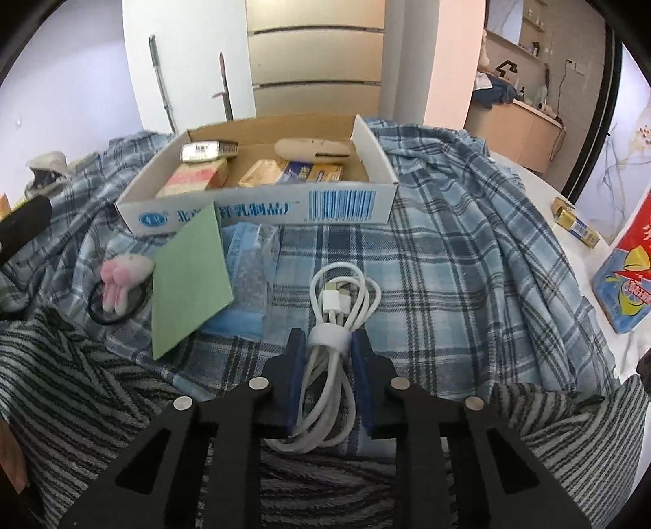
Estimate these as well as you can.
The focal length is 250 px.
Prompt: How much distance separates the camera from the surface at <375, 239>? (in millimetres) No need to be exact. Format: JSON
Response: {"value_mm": 190}

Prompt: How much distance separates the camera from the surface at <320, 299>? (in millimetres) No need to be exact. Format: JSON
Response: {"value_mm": 135}

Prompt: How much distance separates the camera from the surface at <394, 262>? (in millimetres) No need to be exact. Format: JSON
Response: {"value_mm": 177}

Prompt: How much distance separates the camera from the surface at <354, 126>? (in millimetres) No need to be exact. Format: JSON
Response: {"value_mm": 288}

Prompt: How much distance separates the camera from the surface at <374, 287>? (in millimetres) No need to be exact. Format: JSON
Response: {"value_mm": 152}

